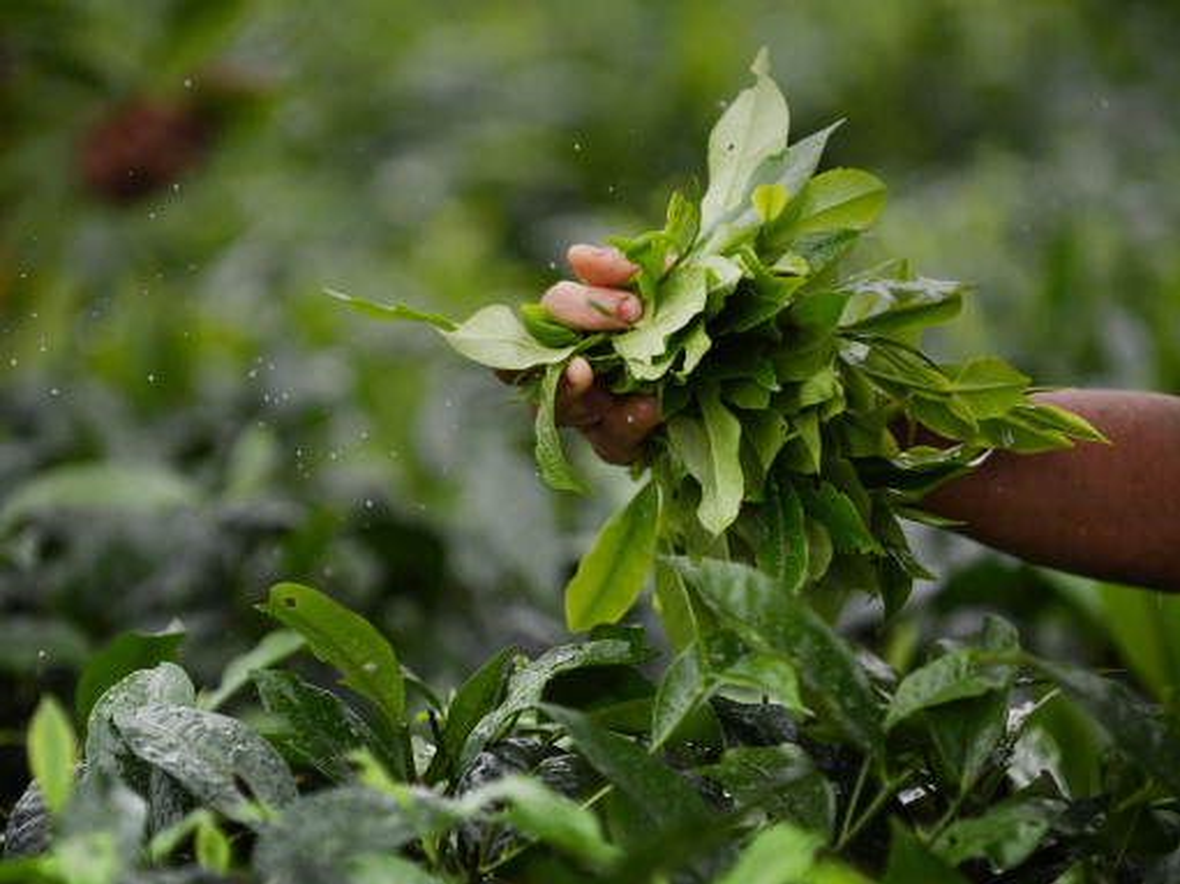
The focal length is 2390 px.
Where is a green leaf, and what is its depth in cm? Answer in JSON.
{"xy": [795, 645], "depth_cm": 86.8}
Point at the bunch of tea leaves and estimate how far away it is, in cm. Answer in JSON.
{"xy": [767, 386], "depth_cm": 94.4}
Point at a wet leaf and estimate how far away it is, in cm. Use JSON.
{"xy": [208, 755], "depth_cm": 88.7}
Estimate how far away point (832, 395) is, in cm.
96.2
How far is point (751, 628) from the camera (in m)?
0.864
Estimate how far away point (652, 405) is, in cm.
98.0
